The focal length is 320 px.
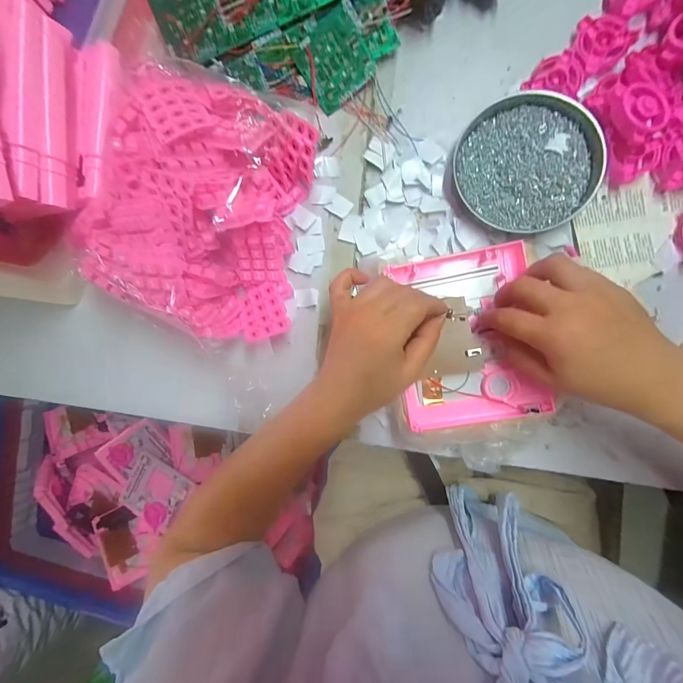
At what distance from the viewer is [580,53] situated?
1.090 feet

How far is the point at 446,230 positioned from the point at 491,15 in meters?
0.234

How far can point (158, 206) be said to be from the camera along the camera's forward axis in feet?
0.917

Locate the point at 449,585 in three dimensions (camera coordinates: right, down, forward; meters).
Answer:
(0.076, 0.174, 0.227)

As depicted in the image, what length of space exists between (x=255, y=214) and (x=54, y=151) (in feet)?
0.679

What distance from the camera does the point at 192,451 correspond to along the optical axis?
711 mm

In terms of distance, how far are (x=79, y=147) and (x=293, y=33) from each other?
0.257 m

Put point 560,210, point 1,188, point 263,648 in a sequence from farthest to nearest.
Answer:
1. point 560,210
2. point 1,188
3. point 263,648

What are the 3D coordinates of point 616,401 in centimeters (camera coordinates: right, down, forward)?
(20.0, 4.5, 24.2)

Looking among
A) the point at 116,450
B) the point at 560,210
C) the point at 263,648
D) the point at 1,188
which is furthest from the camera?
the point at 116,450

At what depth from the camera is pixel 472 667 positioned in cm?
18.5

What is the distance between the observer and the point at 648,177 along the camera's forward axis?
0.332m

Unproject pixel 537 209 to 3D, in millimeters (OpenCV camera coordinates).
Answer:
(196, -132, 336)

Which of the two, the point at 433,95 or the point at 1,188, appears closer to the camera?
the point at 1,188

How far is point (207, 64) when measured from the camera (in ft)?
1.203

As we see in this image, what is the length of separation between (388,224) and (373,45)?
0.191 m

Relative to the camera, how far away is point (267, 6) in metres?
0.344

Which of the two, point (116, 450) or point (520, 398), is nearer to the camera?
point (520, 398)

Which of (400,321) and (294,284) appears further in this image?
(294,284)

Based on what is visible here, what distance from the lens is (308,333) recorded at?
14.08 inches

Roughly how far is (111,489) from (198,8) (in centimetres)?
90.8

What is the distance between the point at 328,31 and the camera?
34.3cm

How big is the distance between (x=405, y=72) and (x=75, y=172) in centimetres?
36.9
